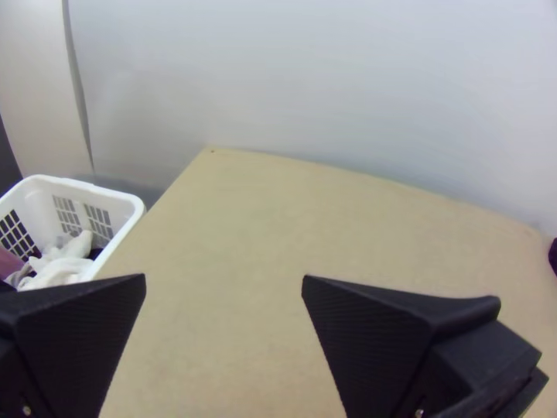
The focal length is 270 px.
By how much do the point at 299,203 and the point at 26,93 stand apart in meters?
0.958

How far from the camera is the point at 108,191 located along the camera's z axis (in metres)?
0.429

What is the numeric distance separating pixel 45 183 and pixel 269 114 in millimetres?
544

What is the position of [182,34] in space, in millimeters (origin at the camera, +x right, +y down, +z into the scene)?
(-178, -365, 440)

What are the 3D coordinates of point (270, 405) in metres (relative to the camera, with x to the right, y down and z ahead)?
(0.003, 0.183, 0.203)

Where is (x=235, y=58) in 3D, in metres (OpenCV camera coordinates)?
(-0.072, -0.302, 0.470)

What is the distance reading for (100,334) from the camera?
5.9 centimetres

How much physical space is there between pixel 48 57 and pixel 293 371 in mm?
938

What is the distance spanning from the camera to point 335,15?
399mm

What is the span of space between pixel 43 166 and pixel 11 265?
55.1 cm

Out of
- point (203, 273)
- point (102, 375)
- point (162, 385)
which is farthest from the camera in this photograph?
point (203, 273)

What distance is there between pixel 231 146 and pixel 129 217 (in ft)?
0.906

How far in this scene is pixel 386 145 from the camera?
0.541 m

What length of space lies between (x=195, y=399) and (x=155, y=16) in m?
0.655

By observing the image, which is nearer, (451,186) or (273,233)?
(273,233)

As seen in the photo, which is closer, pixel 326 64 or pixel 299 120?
pixel 326 64

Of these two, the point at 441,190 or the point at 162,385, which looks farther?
the point at 441,190

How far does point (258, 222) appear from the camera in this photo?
1.323 feet

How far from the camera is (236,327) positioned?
265mm

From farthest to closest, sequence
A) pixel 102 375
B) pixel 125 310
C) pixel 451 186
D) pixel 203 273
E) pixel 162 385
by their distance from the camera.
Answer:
pixel 451 186
pixel 203 273
pixel 162 385
pixel 125 310
pixel 102 375

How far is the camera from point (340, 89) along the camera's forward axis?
488mm

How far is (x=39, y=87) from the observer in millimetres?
523

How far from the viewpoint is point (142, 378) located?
0.199m
